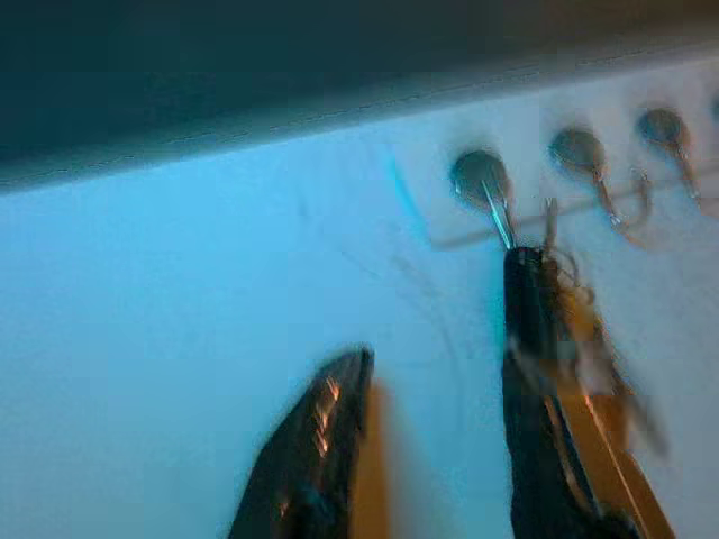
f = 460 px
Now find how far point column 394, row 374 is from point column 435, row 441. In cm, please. 1.9
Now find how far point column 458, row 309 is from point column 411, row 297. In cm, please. 1.3
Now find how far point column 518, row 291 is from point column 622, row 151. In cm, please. 7.3
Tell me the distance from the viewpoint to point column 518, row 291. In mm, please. 117
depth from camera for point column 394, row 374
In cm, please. 12.0
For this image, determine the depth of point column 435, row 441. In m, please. 0.115
